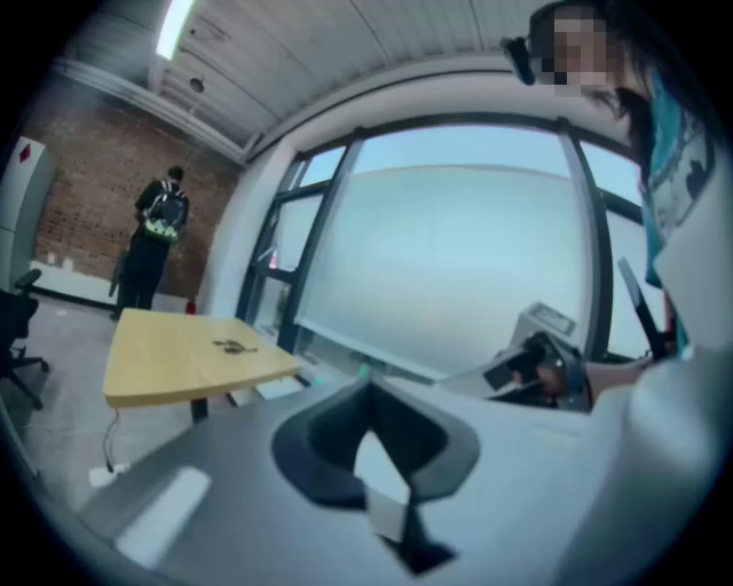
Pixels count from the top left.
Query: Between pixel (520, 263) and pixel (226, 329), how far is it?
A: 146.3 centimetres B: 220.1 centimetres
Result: A: 146.3 centimetres
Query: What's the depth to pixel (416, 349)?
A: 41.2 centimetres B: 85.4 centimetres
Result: B: 85.4 centimetres
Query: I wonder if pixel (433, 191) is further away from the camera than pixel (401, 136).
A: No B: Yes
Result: A: No
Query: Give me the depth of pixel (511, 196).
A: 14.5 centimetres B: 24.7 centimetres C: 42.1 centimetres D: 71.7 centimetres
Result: D: 71.7 centimetres
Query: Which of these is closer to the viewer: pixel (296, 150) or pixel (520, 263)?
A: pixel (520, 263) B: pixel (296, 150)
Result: A: pixel (520, 263)
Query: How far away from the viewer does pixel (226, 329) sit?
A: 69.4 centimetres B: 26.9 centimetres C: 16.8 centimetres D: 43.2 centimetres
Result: A: 69.4 centimetres
